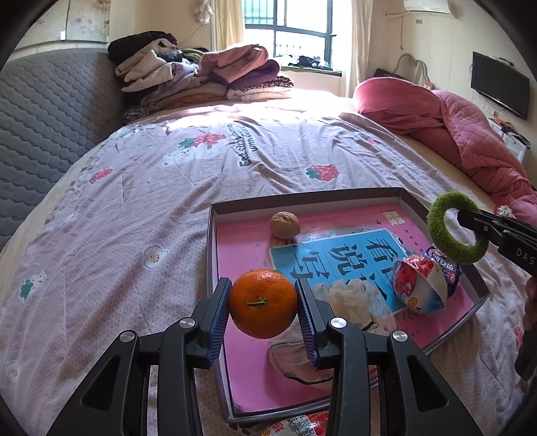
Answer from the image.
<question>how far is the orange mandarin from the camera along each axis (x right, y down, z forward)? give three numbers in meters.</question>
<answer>-0.001, 0.035, 0.096</answer>
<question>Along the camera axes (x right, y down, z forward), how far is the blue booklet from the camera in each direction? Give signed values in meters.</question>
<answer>0.079, 0.027, 0.222</answer>
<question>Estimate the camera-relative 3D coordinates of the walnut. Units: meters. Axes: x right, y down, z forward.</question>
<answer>0.021, -0.007, 0.228</answer>
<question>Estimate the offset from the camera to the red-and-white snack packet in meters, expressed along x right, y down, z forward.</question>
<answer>0.135, 0.051, 0.140</answer>
